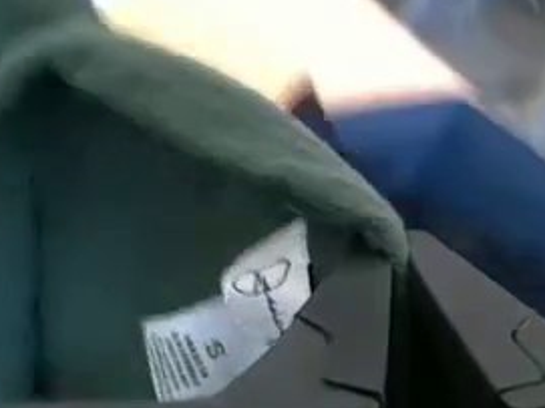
Q1. In terms of distance from the camera, does the spot at pixel (348, 336) exceed the spot at pixel (270, 65)?
A1. No

Q2. Tell me the distance from the camera to the spot at pixel (246, 320). A rough figure will do.
A2. 11 cm

Q3. The spot at pixel (519, 232) — depth? A rough figure will do.
A3. 61 cm

Q4. Is the spot at pixel (194, 43) nearer than 50 cm to the camera or not?
A4. No

Q5. I need to know if the spot at pixel (280, 11) is closer than 60 cm to the camera.
A5. No

Q6. Quick one: depth of the spot at pixel (469, 125)? A rough figure will do.
A6. 64 cm

Q7. In three-dimensional space, how far apart are the spot at pixel (194, 43) and the spot at pixel (519, 232)? A rough figure will do.
A7. 68 cm

Q8. Calculate the distance from the spot at pixel (348, 336) to the spot at pixel (270, 65). A rough figure will do.
A8. 109 cm

